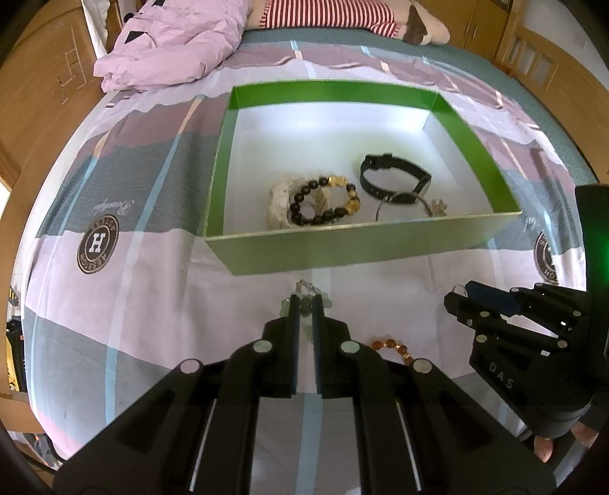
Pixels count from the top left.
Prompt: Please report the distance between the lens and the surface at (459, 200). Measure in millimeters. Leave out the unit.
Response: 238

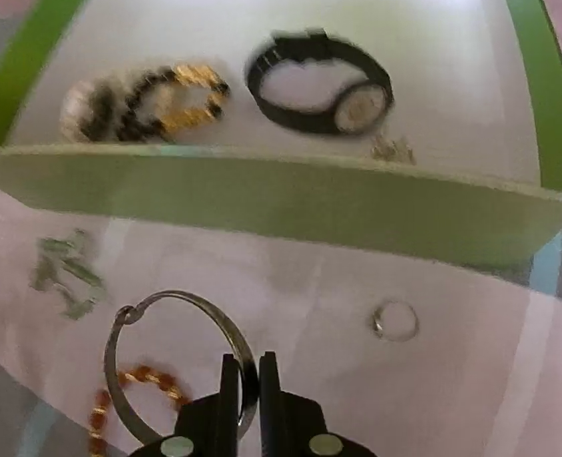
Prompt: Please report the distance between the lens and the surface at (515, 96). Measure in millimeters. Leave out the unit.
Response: 167

